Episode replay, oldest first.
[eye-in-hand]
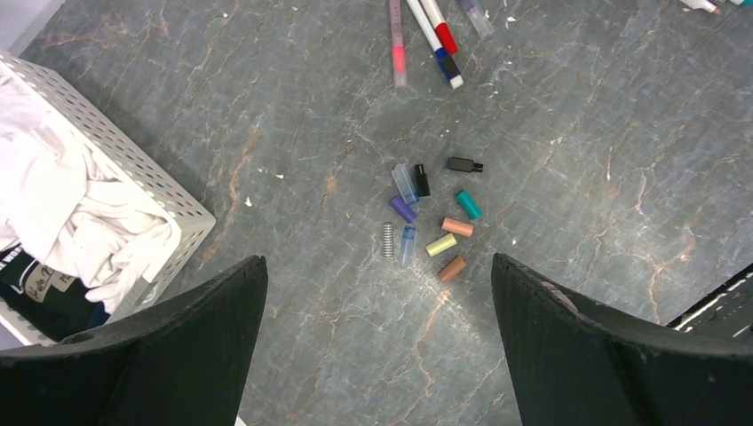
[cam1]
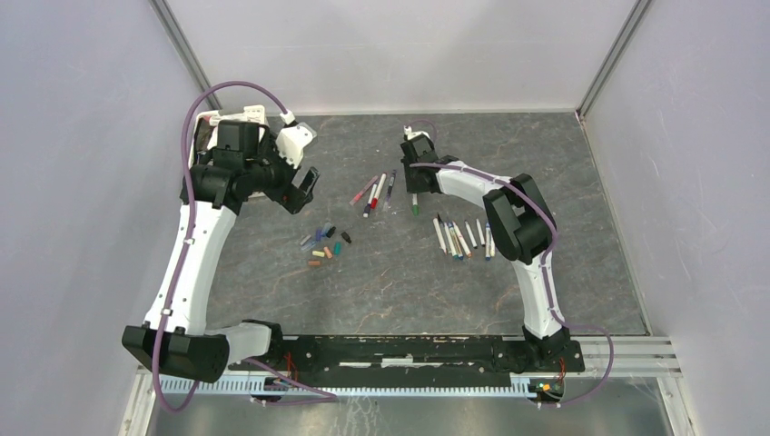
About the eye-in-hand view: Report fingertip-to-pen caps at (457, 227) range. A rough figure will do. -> Roughly 25 cm.
